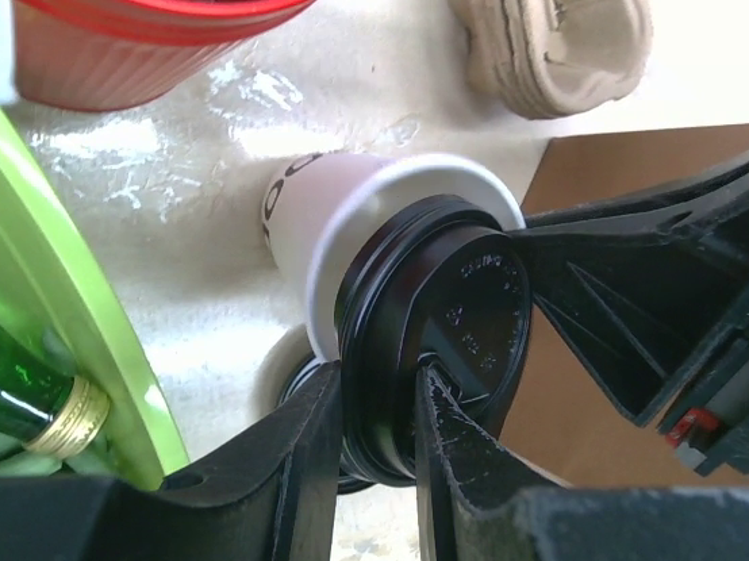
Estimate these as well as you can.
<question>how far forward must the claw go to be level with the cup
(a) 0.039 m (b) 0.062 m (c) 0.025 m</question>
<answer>(a)</answer>
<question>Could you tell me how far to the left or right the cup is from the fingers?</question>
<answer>0.009 m to the left</answer>
